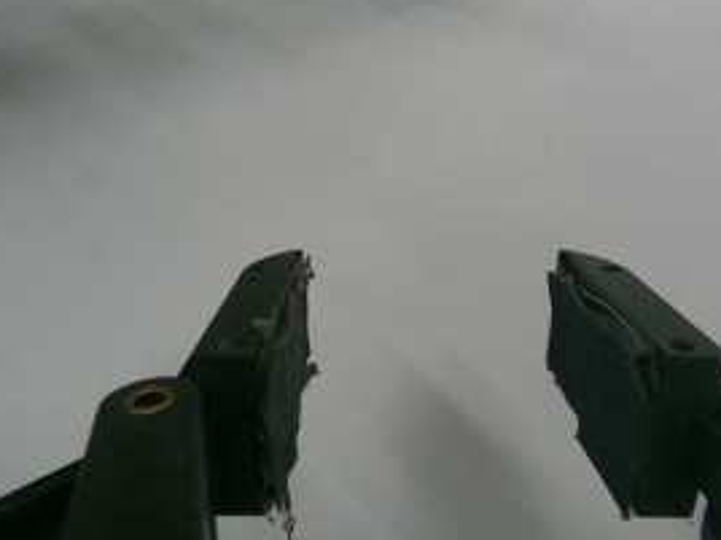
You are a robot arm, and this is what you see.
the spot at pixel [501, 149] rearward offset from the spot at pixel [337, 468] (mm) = 68
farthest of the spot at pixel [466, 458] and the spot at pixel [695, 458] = spot at pixel [466, 458]
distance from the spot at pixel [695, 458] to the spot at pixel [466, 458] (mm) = 65
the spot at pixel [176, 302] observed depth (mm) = 165
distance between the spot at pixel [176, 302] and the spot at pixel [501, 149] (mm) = 117
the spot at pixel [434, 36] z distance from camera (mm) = 251
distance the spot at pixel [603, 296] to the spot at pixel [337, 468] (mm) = 75
